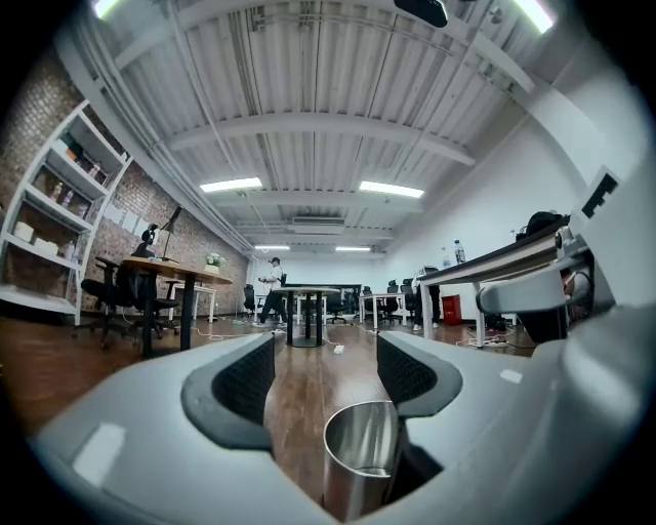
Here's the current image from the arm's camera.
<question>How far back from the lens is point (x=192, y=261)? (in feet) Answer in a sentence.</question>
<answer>The camera is separated from point (x=192, y=261) by 9.8 ft.</answer>
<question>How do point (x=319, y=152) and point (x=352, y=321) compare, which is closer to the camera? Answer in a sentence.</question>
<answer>Between point (x=352, y=321) and point (x=319, y=152), the nearer to the camera turns out to be point (x=319, y=152).</answer>
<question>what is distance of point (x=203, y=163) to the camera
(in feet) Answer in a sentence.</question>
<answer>From the lens, point (x=203, y=163) is about 7.3 ft away.</answer>
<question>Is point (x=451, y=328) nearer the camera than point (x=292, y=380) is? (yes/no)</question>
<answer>no</answer>
